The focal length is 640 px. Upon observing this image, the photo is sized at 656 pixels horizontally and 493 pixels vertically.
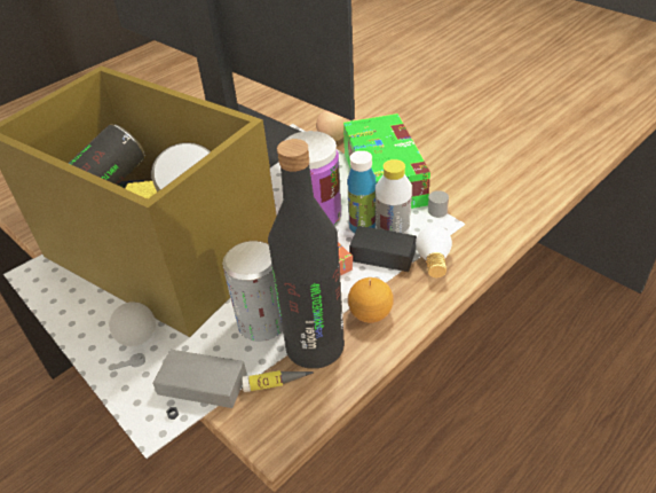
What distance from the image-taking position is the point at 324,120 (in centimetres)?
112.0

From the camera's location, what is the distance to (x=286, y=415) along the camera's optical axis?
750 millimetres

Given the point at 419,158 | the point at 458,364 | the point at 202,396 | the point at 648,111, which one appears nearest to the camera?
the point at 202,396

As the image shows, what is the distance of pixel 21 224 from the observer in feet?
3.408

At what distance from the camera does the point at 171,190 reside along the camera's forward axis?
71.4 cm

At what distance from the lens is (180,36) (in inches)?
43.50

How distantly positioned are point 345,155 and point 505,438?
33.62 inches

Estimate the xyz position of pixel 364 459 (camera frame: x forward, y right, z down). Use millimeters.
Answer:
(1527, 88, 508)

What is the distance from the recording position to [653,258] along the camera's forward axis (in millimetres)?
1764

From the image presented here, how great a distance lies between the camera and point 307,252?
665mm

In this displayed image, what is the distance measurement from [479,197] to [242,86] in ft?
1.886

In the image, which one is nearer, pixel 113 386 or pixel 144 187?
pixel 113 386

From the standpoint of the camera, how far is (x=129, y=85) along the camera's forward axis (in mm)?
912

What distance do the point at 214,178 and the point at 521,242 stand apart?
1.510 ft

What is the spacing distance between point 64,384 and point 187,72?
921 mm

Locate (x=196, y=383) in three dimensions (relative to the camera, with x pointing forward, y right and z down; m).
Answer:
(0.756, -0.155, 0.161)

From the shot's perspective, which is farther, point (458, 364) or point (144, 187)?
point (458, 364)
